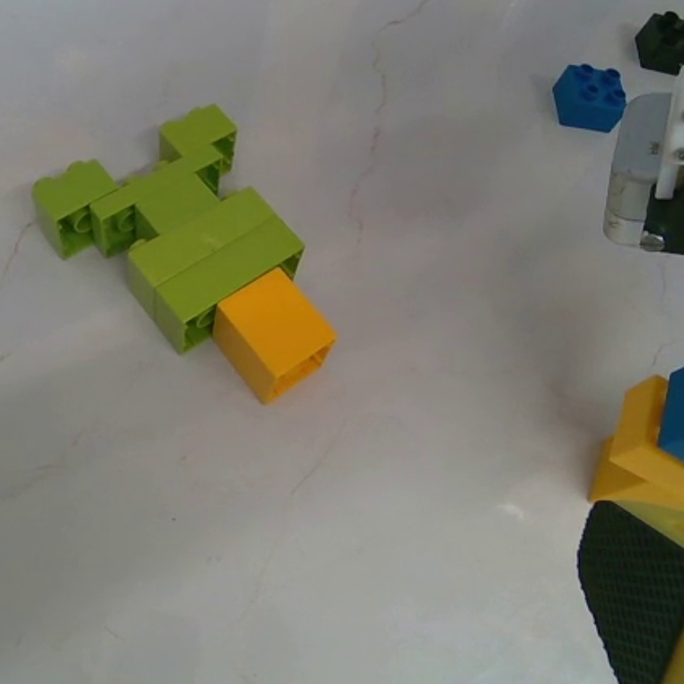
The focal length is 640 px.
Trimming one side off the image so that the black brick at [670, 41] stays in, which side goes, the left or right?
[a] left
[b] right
a
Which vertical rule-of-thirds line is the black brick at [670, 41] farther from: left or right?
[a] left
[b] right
a
